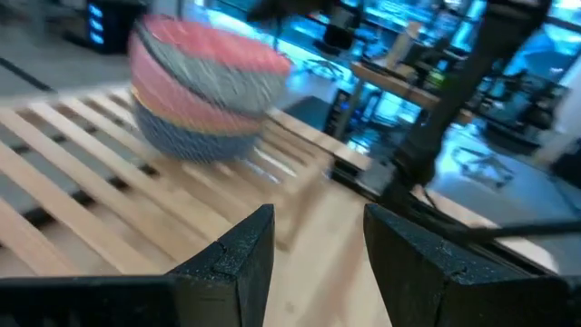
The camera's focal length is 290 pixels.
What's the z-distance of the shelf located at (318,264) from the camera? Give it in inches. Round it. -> 18 inches
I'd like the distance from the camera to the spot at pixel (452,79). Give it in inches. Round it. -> 20 inches
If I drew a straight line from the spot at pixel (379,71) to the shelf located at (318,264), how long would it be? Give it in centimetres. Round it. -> 183 centimetres
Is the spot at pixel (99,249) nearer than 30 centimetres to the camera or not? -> yes
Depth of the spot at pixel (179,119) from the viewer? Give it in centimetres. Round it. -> 22 centimetres
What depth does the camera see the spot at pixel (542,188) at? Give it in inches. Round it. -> 142 inches
